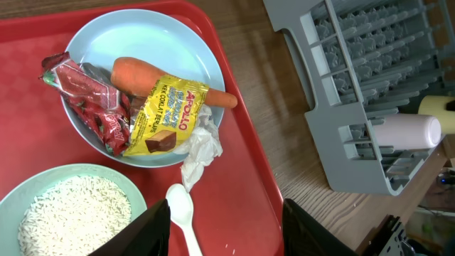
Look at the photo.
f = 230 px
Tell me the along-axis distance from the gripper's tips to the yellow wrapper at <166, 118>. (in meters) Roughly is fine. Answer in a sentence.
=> Along where the gripper points, the separation between its tips and the yellow wrapper at <166, 118> is 0.12m.
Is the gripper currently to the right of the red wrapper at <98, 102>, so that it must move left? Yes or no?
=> yes
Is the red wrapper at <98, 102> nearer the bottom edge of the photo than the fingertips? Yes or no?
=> No.
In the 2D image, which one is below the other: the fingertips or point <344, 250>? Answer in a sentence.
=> In the 2D image, point <344, 250> is below the fingertips.
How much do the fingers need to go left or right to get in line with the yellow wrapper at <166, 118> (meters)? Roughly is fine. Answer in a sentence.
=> The side offset from the fingertips to the yellow wrapper at <166, 118> works out to 0.06m to the left.
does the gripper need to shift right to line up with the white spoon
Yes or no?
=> no
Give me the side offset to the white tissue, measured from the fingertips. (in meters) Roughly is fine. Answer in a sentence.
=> The left/right gap between the gripper fingers and the white tissue measures 0.03m to the left.
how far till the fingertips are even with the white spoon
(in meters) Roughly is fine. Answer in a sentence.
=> The remaining forward travel before the fingers are even with the white spoon is 0.14m.
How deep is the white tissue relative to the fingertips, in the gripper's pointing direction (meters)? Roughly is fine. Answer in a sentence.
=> Ignoring sideways offset, the white tissue is ahead of the fingertips along the approach axis by 0.14m.
